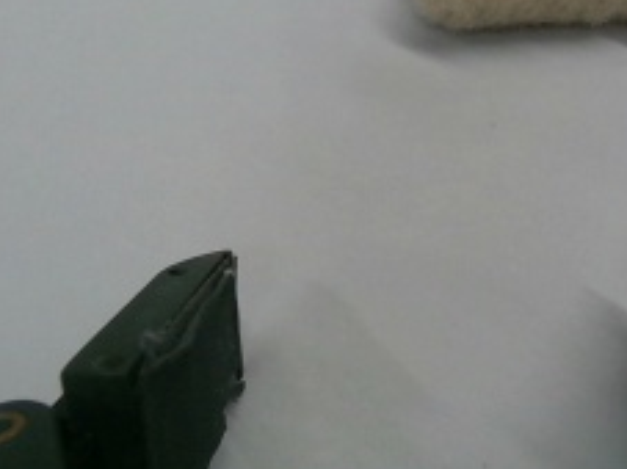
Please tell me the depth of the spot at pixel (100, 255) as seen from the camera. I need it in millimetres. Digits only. 123
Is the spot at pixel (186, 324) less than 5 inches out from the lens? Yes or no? yes
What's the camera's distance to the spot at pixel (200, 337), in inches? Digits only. 3.0
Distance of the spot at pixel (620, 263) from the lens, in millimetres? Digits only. 108
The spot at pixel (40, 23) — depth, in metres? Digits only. 0.162
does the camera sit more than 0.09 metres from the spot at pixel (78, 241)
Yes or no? yes
